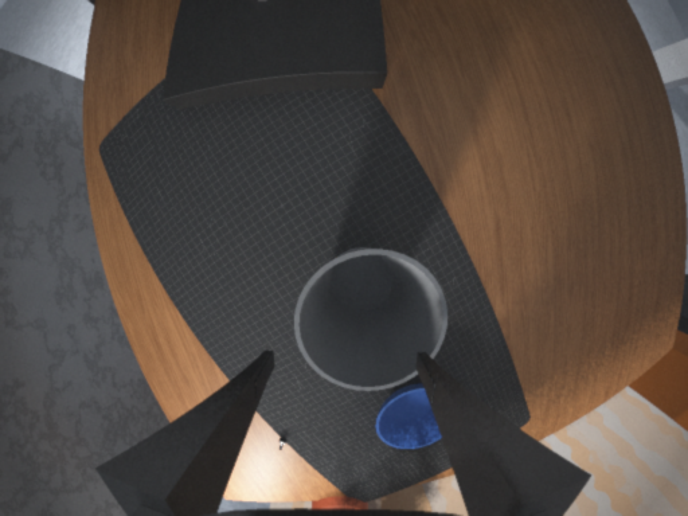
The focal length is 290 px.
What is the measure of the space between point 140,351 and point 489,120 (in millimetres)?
474

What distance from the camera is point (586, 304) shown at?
273mm

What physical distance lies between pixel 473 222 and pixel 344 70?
181 millimetres

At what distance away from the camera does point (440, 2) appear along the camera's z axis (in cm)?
21.4

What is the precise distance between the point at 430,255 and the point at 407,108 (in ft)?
0.46

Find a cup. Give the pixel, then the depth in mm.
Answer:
(370, 319), 250 mm

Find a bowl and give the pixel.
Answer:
(407, 419)

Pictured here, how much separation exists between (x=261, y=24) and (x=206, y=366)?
0.35 metres

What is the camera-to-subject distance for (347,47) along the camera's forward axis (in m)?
0.20

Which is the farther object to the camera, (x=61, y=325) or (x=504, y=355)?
(x=61, y=325)

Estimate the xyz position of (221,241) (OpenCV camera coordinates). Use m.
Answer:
(-0.118, -0.016, 0.258)

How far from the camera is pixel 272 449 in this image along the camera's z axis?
0.999ft

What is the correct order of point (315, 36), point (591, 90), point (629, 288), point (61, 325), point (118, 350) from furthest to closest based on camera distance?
point (118, 350) > point (61, 325) > point (629, 288) > point (591, 90) > point (315, 36)

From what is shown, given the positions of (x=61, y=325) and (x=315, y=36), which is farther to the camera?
(x=61, y=325)

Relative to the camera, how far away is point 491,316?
273 millimetres

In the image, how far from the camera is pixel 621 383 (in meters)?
0.30

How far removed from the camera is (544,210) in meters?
0.25

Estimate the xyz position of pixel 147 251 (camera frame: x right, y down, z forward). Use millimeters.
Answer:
(-212, -7, 260)

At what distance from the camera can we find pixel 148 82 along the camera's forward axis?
0.23 m
